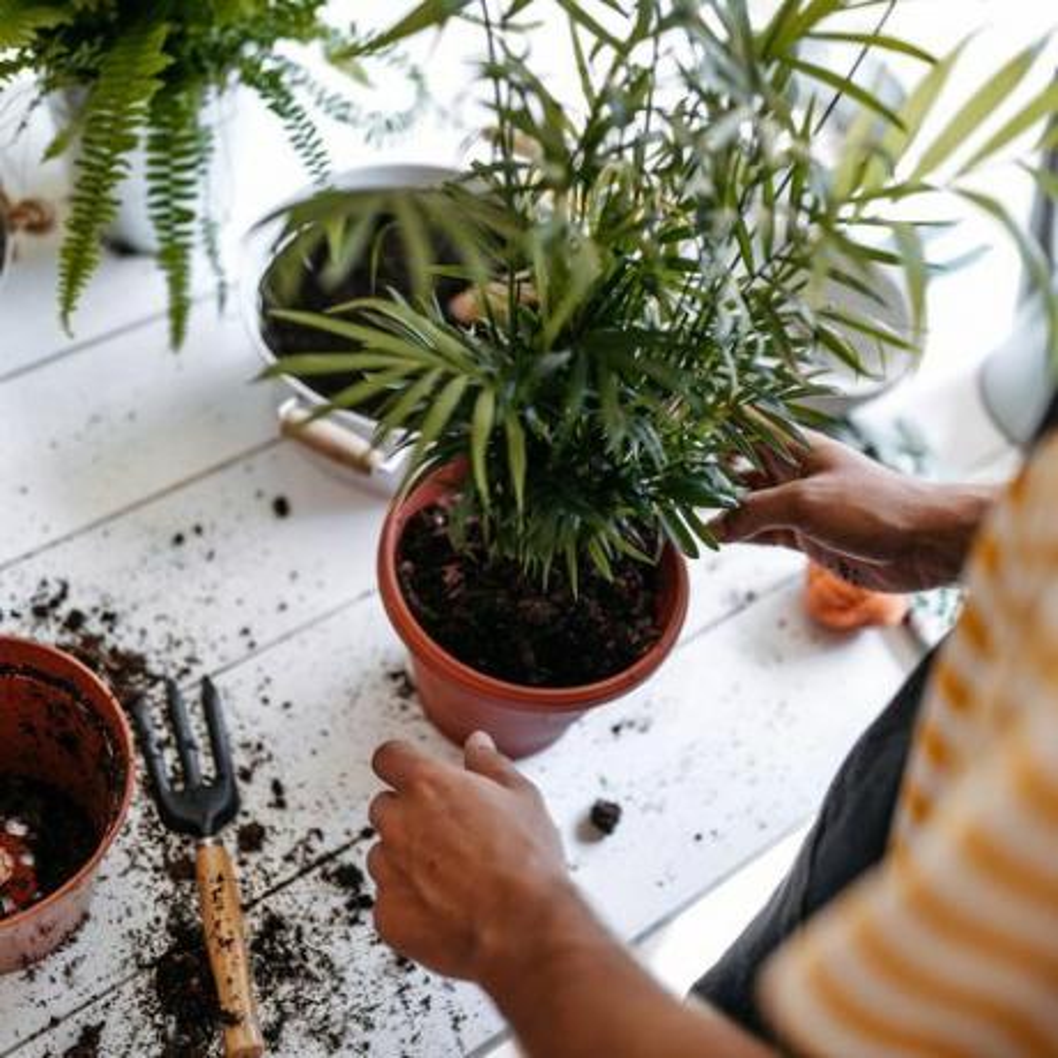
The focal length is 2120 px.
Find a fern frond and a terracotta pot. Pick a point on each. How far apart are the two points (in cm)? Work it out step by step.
Fern frond: at (109, 150), depth ~ 129.2 cm
Terracotta pot: at (495, 695), depth ~ 121.4 cm
Difference across the image ~ 40.2 cm
Depth difference = 129.2 - 121.4 = 7.8 cm
Distance = sqrt(difference across the image**2 + depth difference**2) = sqrt(40.2**2 + 7.8**2) = 40.9 cm
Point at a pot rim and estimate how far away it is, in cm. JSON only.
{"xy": [495, 684], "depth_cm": 120.8}
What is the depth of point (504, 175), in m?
1.094
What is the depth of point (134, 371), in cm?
147.4
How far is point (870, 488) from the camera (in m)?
1.170
